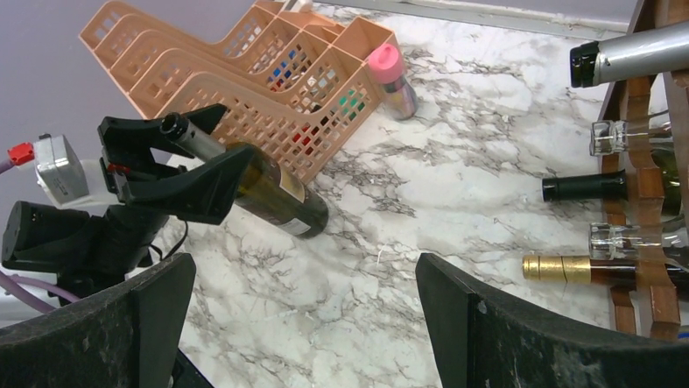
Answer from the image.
Which way must the camera pan, right or left, for the wine rack seen at [633, 161] to leave the frame without ever passing the middle?
left
If someone said the camera shows the wine bottle seen at [576, 269] on the gripper's left, would you disagree or agree?
disagree
